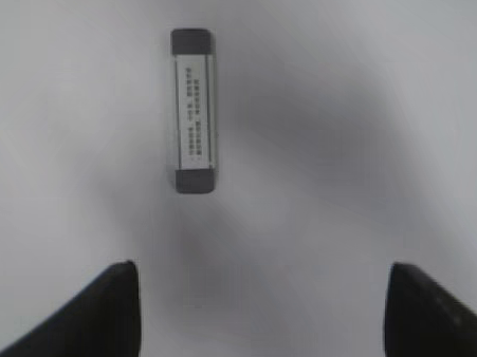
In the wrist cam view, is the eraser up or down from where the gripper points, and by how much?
Up: 2.2 centimetres

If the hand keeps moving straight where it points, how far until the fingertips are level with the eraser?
Roughly 9.3 centimetres

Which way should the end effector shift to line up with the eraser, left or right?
Left

